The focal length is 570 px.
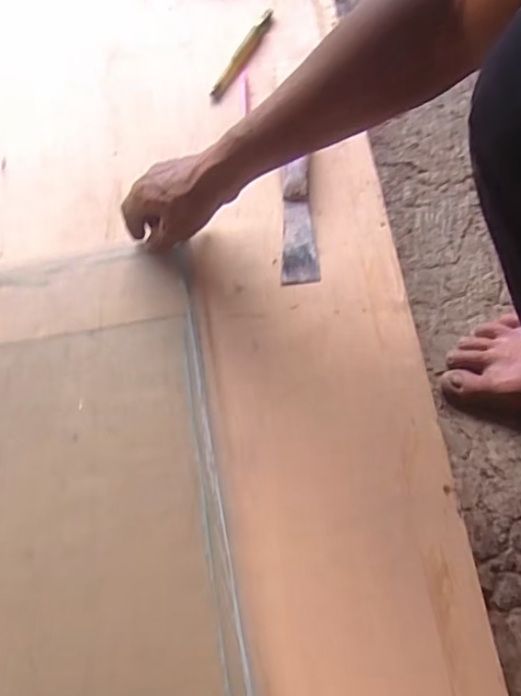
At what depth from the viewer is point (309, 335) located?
1.862 ft

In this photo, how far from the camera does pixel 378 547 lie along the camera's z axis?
1.596 feet

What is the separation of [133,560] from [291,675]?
0.159m

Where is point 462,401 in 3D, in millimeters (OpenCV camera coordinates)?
(202, 53, 568)

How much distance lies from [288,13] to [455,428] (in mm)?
575

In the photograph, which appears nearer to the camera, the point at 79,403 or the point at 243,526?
the point at 243,526

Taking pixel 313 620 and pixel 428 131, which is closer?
pixel 313 620

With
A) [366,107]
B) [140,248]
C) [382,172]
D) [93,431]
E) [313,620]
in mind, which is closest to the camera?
[366,107]

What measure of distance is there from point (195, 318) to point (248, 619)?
28.2 centimetres

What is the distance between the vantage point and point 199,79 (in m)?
0.746

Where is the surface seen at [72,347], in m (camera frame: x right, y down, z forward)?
(-0.188, -0.001, 0.565)

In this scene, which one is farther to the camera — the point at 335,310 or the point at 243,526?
the point at 335,310

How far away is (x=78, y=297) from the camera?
0.590m

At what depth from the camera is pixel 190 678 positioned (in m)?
0.448

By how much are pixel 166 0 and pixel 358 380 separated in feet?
1.981

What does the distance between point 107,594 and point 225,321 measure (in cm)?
27.1

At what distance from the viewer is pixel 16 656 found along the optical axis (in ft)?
1.496

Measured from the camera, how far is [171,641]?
46.2 cm

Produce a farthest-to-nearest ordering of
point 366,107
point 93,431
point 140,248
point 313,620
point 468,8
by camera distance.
point 140,248 → point 93,431 → point 313,620 → point 366,107 → point 468,8

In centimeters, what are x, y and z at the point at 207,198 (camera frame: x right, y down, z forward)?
(-4.7, -13.2, 50.1)

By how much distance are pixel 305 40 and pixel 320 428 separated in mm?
515

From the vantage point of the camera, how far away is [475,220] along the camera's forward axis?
0.672 meters

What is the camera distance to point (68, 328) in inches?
22.75
